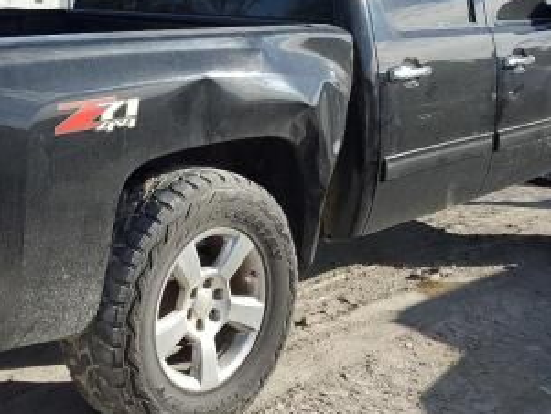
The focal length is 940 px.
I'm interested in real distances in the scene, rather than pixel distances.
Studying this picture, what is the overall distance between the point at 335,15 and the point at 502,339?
1787 millimetres

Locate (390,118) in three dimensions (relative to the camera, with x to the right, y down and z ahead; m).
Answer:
(0.48, -0.38, 3.97)

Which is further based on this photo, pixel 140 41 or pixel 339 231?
pixel 339 231

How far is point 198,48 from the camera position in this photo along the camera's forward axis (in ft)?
10.3

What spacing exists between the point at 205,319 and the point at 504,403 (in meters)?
1.34

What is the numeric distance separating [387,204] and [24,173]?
1928mm

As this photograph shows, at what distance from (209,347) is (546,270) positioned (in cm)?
305

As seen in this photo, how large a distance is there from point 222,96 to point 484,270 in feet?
9.74

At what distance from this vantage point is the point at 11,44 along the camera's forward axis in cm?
264

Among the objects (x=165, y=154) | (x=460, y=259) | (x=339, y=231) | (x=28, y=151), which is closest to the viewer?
(x=28, y=151)

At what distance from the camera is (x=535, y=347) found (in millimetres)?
4552

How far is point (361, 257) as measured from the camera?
580cm

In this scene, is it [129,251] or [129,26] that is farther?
[129,26]

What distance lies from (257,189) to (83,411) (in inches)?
43.7

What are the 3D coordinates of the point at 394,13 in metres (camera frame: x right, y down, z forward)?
(0.52, -0.84, 4.08)

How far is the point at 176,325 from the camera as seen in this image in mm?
3256

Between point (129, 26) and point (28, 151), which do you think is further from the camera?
point (129, 26)

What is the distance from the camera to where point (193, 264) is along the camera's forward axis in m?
3.25

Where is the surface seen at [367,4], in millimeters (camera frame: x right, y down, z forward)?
(384, -850, 3926)

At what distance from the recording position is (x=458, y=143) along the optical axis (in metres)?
4.49

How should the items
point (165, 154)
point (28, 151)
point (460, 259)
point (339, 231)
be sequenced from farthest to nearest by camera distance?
point (460, 259) > point (339, 231) > point (165, 154) > point (28, 151)

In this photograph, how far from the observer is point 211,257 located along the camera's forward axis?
345 cm

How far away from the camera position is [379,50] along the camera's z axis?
3914 mm
